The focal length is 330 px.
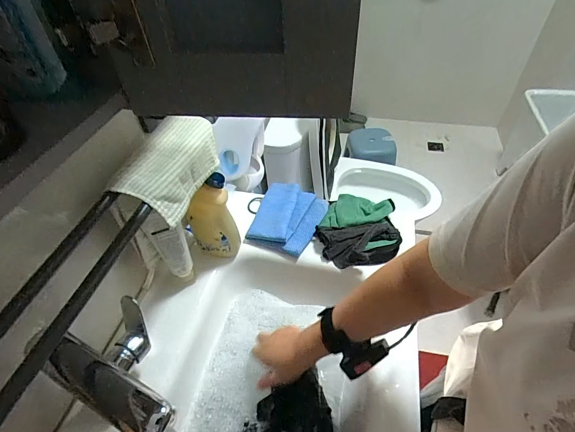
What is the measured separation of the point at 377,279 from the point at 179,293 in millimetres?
360

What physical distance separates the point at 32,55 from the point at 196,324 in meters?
0.456

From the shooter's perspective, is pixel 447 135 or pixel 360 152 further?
pixel 447 135

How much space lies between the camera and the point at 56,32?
27.4 centimetres

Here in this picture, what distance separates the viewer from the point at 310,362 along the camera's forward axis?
18.40 inches

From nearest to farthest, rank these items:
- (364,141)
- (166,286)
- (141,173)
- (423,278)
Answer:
(423,278) → (141,173) → (166,286) → (364,141)

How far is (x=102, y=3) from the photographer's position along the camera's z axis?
25.9 cm

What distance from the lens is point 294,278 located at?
2.091ft

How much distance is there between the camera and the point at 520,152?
5.470ft

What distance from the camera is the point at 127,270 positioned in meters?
0.505

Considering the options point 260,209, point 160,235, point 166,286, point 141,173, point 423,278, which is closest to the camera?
point 423,278

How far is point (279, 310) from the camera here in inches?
24.94

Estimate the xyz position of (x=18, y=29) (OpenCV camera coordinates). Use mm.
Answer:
(-215, -149, 266)

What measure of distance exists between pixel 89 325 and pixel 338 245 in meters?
0.417

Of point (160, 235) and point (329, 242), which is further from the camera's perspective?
point (329, 242)

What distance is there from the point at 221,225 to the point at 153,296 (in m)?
0.163

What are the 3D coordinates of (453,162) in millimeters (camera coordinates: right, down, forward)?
(915, -293, 1838)

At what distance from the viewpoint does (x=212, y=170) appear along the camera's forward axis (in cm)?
50.6

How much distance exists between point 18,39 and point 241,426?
0.553 metres

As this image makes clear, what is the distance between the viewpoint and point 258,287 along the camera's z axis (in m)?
0.653

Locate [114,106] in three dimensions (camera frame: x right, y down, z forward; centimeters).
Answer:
(-17.5, -11.1, 33.6)

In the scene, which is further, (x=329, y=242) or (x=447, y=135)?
(x=447, y=135)

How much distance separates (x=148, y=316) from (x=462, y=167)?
1.802 m
